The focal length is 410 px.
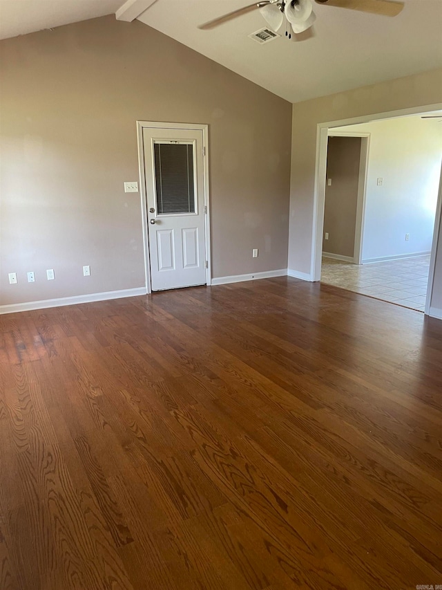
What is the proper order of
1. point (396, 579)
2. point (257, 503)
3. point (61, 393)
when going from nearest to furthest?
point (396, 579)
point (257, 503)
point (61, 393)

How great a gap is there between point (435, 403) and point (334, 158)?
19.8 feet

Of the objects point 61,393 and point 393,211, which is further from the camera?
point 393,211

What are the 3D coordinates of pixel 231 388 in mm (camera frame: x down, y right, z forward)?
(662, 76, 2893)

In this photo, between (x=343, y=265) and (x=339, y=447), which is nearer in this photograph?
(x=339, y=447)

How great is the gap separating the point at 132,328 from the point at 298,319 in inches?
68.7

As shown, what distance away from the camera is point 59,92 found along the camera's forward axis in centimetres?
447

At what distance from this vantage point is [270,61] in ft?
15.8

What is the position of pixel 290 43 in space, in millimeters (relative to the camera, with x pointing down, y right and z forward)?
(-2629, 726, 4258)

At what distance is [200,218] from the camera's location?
5.59 meters

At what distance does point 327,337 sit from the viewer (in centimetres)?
385

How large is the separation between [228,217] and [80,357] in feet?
10.3

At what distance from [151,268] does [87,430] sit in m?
3.21

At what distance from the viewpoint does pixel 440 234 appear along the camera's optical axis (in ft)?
13.7

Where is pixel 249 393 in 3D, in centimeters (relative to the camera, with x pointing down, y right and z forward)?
(68, 20, 282)

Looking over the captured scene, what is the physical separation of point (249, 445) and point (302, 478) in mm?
368

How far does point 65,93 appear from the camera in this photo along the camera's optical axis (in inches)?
177

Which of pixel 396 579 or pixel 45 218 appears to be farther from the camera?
pixel 45 218

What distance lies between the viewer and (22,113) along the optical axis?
14.2 feet

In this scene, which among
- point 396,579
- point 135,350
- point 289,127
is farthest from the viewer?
point 289,127

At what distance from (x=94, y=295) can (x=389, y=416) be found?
12.4ft

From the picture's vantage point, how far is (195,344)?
3699 mm

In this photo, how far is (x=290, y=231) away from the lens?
633 centimetres
